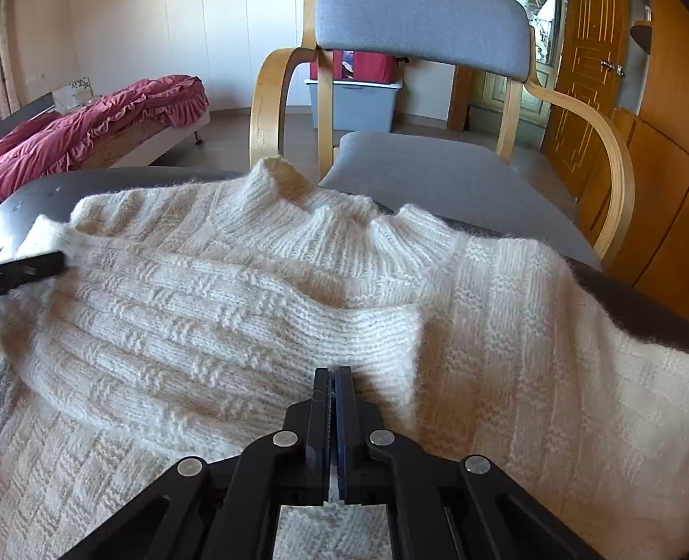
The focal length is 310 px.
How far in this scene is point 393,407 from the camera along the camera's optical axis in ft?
0.361

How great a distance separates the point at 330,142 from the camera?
0.634 m

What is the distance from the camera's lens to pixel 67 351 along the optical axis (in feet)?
0.368

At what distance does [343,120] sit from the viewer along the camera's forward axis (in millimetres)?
1790

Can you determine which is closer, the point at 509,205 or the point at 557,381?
the point at 557,381

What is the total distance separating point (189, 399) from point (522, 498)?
12.1cm

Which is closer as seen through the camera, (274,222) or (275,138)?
(274,222)

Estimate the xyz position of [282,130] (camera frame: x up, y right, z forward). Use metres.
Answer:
(0.160, -0.064, 0.297)

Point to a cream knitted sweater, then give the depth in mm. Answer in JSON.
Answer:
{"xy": [236, 285], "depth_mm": 150}

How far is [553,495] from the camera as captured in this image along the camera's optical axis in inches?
3.24

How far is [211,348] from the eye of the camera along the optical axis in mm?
124

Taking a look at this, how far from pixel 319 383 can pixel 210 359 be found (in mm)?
51

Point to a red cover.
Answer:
(86, 130)

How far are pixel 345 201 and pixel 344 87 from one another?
1.780 meters

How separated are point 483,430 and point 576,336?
8.7cm

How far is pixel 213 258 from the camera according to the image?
164 mm

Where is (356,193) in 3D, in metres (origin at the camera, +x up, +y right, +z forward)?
(0.115, 0.017, 0.400)

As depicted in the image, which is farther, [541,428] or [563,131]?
[563,131]

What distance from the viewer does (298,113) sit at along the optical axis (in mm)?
2121
